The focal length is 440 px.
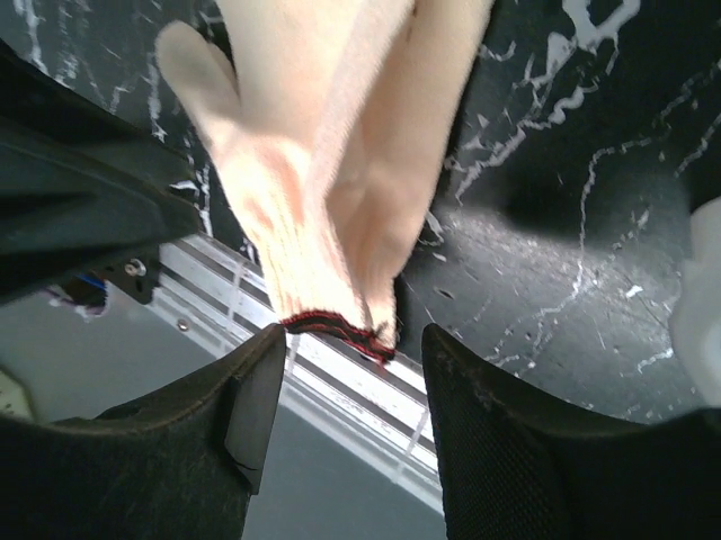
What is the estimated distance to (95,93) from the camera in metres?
0.27

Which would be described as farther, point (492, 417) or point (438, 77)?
point (438, 77)

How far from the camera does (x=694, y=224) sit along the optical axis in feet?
0.49

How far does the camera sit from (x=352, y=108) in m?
0.14

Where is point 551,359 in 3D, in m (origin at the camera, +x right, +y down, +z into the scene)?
(0.086, 0.038, 0.198)

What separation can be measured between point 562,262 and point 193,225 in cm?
14.5

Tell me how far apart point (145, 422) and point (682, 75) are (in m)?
0.17

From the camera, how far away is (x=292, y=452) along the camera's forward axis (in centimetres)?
32.5

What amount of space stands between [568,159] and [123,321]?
0.35 m

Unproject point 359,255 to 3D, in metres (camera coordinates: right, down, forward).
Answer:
(-0.001, -0.008, 0.191)

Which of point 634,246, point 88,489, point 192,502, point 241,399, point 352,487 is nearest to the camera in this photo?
point 88,489

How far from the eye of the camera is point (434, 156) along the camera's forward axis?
17.7cm

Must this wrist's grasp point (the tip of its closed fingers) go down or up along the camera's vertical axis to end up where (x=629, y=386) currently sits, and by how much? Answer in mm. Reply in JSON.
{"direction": "down", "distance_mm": 28}

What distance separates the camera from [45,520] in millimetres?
41

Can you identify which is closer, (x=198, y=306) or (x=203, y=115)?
(x=203, y=115)

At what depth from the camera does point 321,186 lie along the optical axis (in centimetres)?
15.4

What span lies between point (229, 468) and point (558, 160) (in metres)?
0.15

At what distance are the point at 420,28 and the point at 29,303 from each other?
47.4cm

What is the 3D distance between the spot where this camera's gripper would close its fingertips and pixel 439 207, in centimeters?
7.5

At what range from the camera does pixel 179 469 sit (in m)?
0.06

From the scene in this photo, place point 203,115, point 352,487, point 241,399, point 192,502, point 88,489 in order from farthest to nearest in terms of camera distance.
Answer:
point 352,487
point 203,115
point 241,399
point 192,502
point 88,489

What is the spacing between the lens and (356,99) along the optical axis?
0.474 feet

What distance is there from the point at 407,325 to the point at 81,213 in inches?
5.94

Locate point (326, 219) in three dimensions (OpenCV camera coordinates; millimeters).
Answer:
(-13, -20, 160)

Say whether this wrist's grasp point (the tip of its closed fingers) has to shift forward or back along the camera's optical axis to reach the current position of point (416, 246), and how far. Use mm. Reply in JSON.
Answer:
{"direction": "forward", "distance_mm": 58}

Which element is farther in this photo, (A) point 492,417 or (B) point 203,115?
(B) point 203,115

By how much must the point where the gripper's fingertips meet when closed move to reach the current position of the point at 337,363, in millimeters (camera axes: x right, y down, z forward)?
(-12, 34, 118)
